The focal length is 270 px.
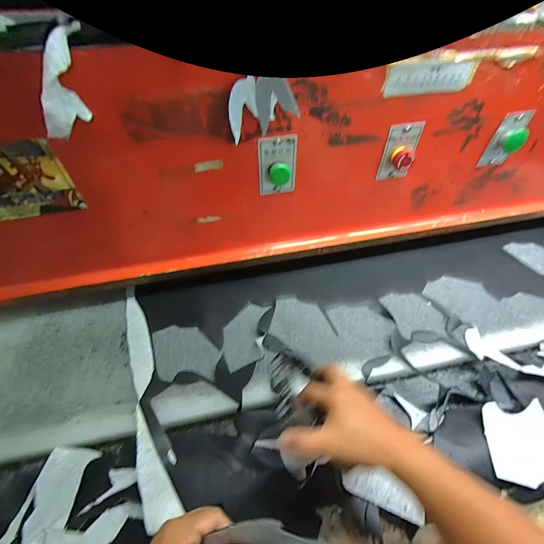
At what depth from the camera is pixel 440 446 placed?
0.392 metres

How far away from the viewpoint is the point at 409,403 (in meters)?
0.441

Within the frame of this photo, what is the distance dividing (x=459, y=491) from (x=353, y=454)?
0.092 meters

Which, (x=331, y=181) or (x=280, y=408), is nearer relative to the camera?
(x=280, y=408)

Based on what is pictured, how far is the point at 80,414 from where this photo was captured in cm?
40.2

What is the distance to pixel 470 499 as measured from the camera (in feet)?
0.771

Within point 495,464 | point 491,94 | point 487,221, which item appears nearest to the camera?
point 495,464

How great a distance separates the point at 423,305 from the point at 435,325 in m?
0.048

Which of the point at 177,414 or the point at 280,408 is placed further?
the point at 177,414

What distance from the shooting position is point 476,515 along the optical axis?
0.231m

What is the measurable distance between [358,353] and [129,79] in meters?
0.505

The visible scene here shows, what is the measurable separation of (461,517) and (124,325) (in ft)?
1.738

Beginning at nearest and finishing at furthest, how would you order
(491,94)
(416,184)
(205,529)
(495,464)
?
(205,529)
(495,464)
(491,94)
(416,184)

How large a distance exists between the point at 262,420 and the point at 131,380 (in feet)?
0.727

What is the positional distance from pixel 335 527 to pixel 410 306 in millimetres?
373

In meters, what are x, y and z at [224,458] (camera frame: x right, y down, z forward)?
(-0.067, 0.266, 0.380)

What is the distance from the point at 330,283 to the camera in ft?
2.108

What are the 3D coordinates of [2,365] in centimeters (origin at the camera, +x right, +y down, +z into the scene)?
(-44.6, 15.5, 44.1)

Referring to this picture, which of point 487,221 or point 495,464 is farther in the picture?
point 487,221

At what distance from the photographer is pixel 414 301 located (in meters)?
0.539

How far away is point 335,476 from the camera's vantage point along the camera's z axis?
36.2 centimetres

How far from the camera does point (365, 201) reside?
51.3 centimetres

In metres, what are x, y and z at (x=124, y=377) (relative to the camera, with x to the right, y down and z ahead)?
(-0.242, 0.173, 0.435)
